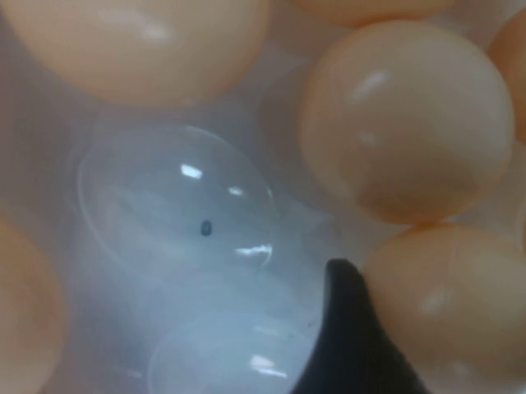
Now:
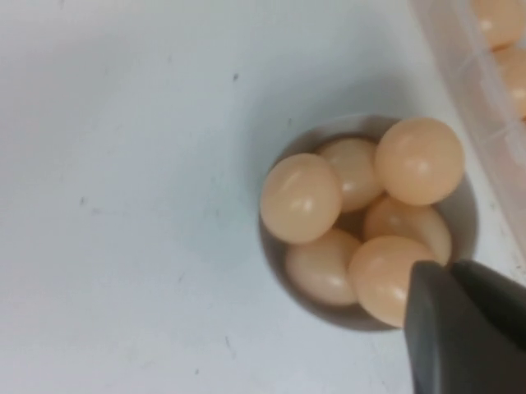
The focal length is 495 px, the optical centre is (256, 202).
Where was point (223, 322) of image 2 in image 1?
out of view
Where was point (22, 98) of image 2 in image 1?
out of view
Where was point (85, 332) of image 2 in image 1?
out of view
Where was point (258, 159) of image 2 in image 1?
out of view
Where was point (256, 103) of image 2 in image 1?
out of view
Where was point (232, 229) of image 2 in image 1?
out of view
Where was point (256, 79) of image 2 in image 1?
out of view
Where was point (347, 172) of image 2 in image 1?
out of view
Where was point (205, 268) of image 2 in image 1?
out of view
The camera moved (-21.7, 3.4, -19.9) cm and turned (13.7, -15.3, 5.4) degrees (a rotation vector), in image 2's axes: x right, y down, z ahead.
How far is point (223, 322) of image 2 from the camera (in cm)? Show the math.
Match in image 1: out of view, so can't triangulate
Depth: about 30.8 cm
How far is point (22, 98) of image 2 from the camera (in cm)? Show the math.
Match in image 1: out of view, so can't triangulate
Depth: about 34.4 cm
